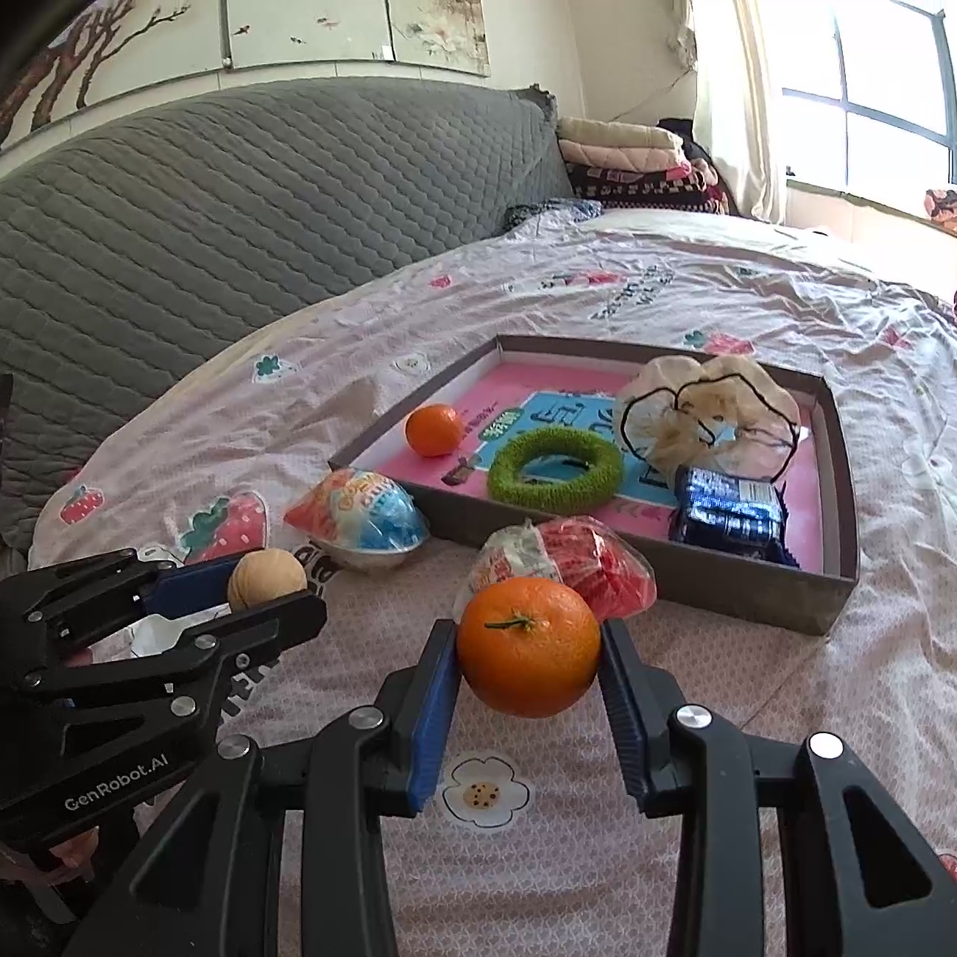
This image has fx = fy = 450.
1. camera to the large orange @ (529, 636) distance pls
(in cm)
It's about 10.3 cm away.
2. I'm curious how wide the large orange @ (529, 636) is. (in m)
I'd put it at 0.035 m.
